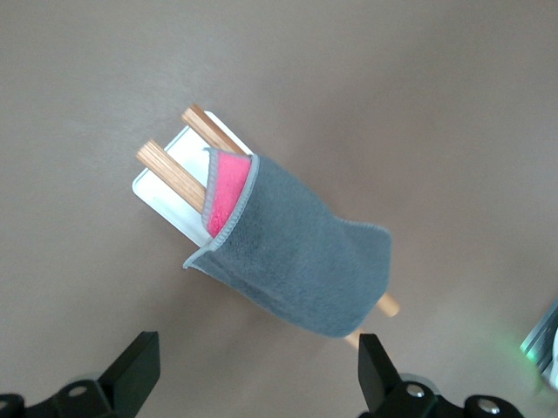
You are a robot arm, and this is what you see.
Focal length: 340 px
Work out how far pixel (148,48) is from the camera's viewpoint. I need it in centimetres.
Approx. 31.5 cm.

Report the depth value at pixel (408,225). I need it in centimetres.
Approx. 41.8 cm.

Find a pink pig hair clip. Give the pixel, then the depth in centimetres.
Not visible.

